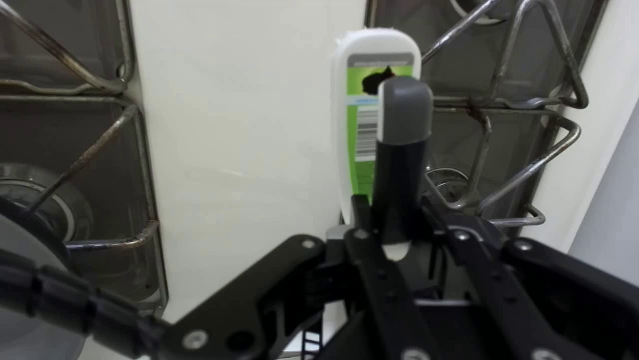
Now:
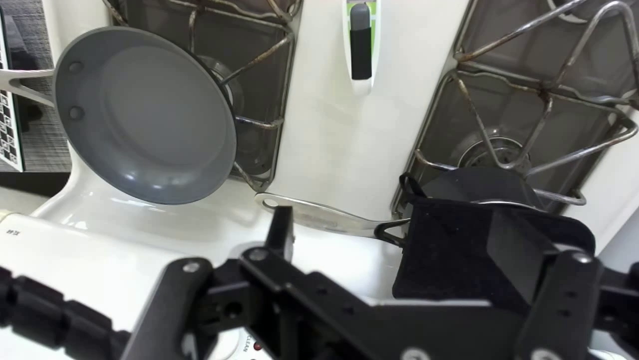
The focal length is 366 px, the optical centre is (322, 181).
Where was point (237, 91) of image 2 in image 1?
[77, 199]
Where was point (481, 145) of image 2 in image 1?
[421, 184]
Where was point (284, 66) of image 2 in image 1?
[137, 152]
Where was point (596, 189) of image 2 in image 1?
[549, 197]
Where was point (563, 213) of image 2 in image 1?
[519, 233]
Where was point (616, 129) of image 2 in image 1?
[553, 131]
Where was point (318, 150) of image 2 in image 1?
[220, 246]
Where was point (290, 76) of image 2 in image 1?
[149, 163]
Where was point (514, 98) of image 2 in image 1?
[443, 122]
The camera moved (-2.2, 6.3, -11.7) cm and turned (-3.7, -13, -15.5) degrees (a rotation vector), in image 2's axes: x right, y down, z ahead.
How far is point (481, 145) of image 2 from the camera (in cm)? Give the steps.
In image 1: (421, 184)
Lens distortion: small
Without the rotation = (421, 184) rotated by (3.7, 13, 15.5) degrees = (515, 200)
Disparity in y = 200 - 145 = 55 px
Pixels from centre = 200 - 181 = 19 px
Depth = (focal length * move down - pixels from centre * move ahead) / disparity = (366 * 6.3 - 19 * (-11.7)) / 55 = (2305.8 - (-222.3)) / 55 = 2528.1 / 55 = 46.0 cm
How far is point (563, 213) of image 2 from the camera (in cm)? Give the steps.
In image 1: (519, 233)
Lens distortion: small
Without the rotation = (519, 233) rotated by (3.7, 13, 15.5) degrees = (616, 286)
Disparity in y = 286 - 213 = 73 px
Pixels from centre = 286 - 181 = 105 px
Depth = (focal length * move down - pixels from centre * move ahead) / disparity = (366 * 6.3 - 105 * (-11.7)) / 73 = (2305.8 - (-1228.5)) / 73 = 3534.3 / 73 = 48.4 cm
